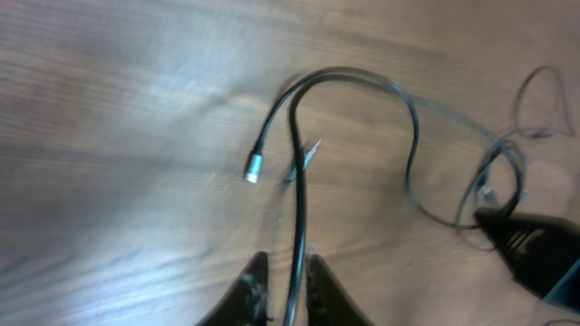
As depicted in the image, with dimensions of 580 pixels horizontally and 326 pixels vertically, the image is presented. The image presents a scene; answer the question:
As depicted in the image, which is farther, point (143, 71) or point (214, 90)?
point (214, 90)

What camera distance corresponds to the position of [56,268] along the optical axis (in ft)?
0.807

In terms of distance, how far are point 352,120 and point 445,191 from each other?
236 millimetres

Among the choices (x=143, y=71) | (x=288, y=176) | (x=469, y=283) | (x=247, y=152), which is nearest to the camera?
(x=143, y=71)

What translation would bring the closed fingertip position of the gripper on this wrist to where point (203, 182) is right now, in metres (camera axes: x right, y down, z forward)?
(-0.085, -0.015, 0.195)

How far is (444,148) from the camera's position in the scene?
18.01 inches

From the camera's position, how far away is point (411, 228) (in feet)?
1.511

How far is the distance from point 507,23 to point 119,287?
2.106 ft

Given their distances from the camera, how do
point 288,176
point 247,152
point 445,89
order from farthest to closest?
point 445,89 → point 288,176 → point 247,152

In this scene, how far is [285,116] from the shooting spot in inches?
12.53

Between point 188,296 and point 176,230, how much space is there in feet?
0.254

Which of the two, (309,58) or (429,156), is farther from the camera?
(429,156)

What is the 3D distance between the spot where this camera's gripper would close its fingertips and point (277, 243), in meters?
0.259

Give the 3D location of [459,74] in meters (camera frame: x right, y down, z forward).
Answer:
(0.252, -0.133, 0.439)

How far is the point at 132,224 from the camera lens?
267mm

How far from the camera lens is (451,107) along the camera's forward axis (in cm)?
44.5

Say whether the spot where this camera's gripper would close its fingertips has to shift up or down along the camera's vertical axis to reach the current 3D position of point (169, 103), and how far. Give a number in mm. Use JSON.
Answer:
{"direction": "up", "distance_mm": 87}

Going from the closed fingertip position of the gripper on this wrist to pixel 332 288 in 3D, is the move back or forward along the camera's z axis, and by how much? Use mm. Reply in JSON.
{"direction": "back", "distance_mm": 27}

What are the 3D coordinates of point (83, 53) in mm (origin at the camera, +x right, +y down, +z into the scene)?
(-160, -85, 225)

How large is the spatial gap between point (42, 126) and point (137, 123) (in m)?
0.065

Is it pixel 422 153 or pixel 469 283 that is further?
pixel 469 283

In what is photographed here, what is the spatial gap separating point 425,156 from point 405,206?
0.082 metres

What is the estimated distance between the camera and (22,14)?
0.205 metres

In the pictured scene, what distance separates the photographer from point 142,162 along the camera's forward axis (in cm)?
26.1

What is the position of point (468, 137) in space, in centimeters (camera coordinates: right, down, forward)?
(29.1, -4.3, 48.0)

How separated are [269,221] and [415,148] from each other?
240 millimetres

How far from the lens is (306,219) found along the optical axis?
36.0 centimetres
